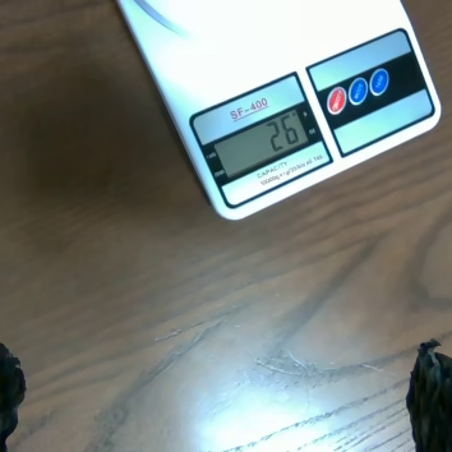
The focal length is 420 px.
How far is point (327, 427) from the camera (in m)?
0.244
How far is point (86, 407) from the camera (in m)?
0.228
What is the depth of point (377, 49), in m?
0.240
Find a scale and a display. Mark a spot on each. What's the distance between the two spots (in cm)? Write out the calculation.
Scale: pixel (294, 78), depth ≈ 23.3 cm
Display: pixel (273, 138), depth ≈ 23.2 cm
Gap across the image ≈ 3.6 cm
Depth gap = 23.3 - 23.2 = 0.1 cm
Straight-line distance = √(gap across the image² + depth gap²) = √(3.6² + 0.1²) = 3.6 cm
